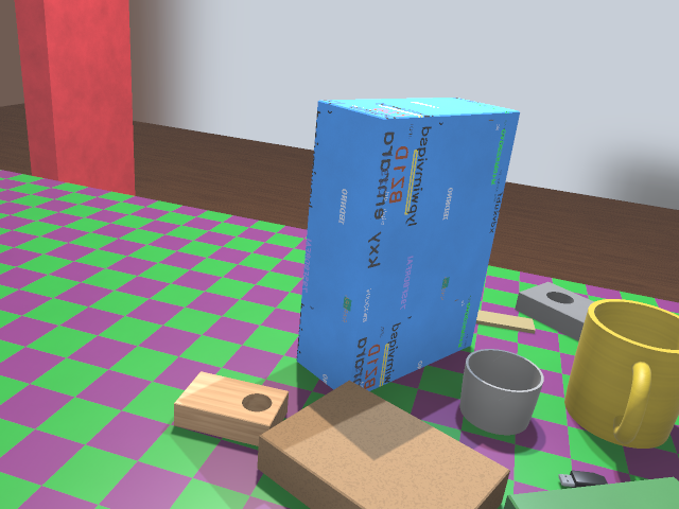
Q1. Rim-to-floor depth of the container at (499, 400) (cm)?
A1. 3.2

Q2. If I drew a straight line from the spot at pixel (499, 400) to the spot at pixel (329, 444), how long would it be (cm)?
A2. 11.7

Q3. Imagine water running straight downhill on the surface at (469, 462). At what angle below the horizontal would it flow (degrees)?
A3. 0

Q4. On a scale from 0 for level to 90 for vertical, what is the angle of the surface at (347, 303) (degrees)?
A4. 90

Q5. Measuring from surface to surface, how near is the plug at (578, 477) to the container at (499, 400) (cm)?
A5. 4.1

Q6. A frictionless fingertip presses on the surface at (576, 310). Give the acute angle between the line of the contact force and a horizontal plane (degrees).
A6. 90

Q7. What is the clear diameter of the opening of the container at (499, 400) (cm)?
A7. 4.7

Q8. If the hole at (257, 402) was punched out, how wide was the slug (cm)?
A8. 1.8

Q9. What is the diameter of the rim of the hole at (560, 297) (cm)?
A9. 2.4

